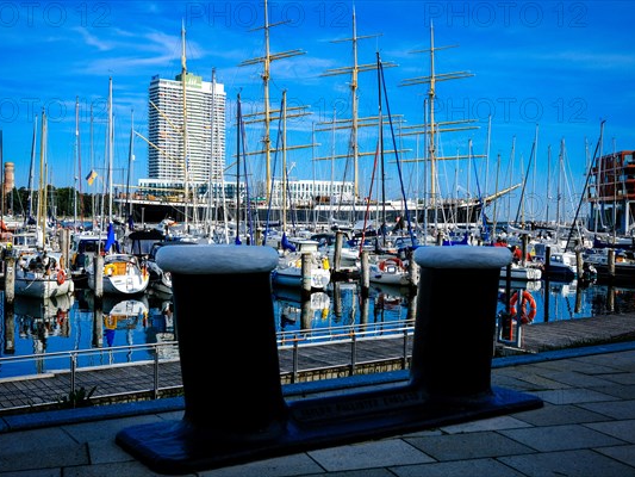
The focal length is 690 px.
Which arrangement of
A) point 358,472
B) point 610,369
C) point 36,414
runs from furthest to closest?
point 610,369, point 36,414, point 358,472

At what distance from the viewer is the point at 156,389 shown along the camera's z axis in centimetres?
1322

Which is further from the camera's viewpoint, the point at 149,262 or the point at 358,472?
the point at 149,262

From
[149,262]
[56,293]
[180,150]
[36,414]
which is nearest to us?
[36,414]

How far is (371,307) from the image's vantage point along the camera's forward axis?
3948cm

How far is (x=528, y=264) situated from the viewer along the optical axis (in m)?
54.4

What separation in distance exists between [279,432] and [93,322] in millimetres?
28736

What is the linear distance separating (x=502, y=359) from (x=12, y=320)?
27.8 meters

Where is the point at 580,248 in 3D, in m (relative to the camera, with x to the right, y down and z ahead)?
(21.32, 0.82, 56.38)

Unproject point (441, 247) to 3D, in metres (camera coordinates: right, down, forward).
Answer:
(1.27, 0.09, 7.12)

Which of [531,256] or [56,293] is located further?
[531,256]

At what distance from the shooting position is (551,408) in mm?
7155

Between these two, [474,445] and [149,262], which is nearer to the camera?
[474,445]

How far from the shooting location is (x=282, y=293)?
144 feet

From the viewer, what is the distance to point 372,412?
6.20 meters

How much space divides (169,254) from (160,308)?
3287 centimetres

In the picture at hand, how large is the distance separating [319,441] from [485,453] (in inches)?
52.3

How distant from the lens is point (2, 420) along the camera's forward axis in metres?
6.45

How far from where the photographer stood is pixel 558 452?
5677 mm

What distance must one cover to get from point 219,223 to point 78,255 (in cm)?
2000

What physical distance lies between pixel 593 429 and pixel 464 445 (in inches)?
58.2

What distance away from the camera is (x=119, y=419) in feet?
22.0

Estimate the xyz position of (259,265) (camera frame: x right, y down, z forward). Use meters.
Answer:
(-0.45, 0.21, 5.35)
